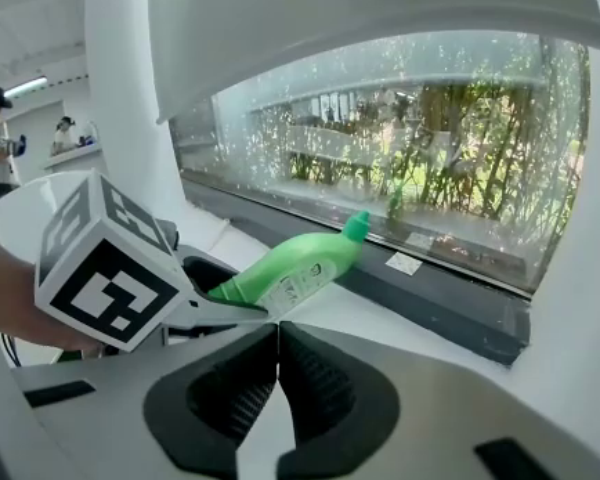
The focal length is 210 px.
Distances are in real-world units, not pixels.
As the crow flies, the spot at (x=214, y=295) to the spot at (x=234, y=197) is forty-four centimetres.
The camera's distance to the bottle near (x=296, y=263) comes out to twenty-two centimetres.
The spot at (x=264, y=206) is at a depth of fifty centimetres.
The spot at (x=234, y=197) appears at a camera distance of fifty-nine centimetres.
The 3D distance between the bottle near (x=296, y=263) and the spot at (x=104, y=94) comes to seventy centimetres.
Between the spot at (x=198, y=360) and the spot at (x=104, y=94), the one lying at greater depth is the spot at (x=104, y=94).
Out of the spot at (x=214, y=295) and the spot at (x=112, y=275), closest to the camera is the spot at (x=112, y=275).
